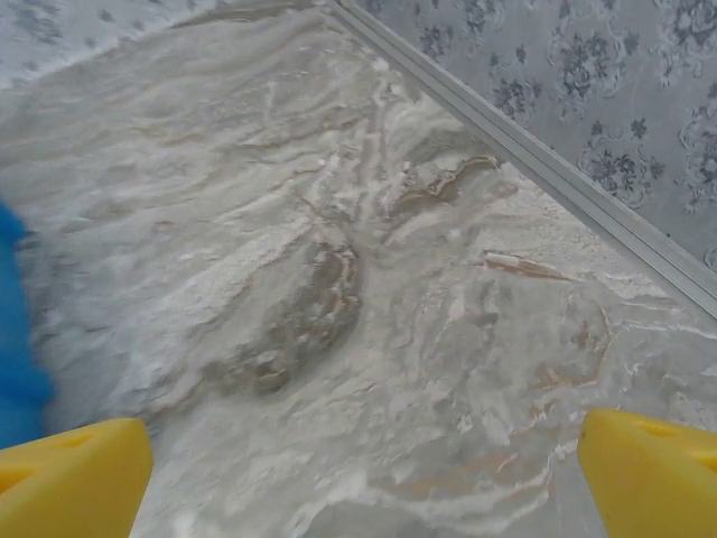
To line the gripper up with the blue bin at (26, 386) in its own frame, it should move 17.9 centimeters left and 8.3 centimeters down.
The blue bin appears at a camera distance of 23.1 centimeters.
